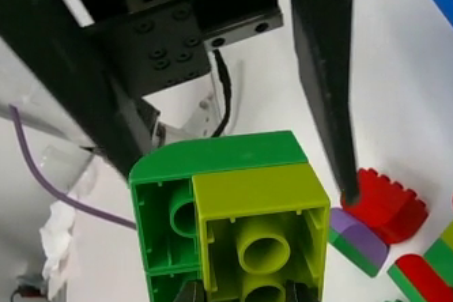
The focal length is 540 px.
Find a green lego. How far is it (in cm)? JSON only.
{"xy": [264, 216], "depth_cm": 13.2}
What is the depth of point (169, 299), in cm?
16.3
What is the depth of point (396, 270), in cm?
39.3
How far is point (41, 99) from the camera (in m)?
0.52
